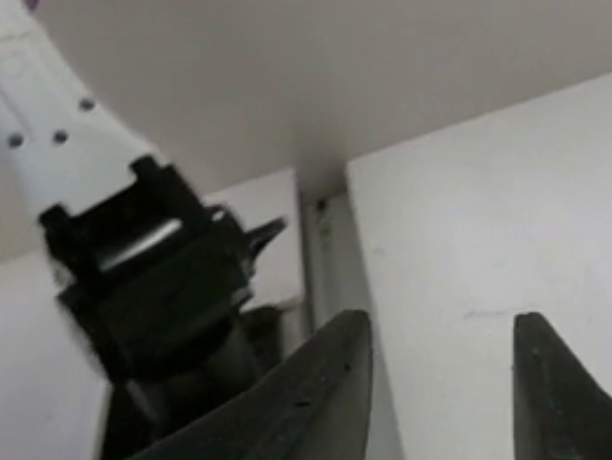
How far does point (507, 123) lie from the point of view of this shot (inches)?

Around 28.3 in

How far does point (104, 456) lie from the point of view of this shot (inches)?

Around 21.3 in

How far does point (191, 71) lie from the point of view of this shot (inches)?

Around 28.5 in

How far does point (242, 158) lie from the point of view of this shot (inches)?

Around 29.9 in

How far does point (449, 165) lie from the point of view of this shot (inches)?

Around 27.3 in

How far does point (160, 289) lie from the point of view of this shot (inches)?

Around 17.1 in

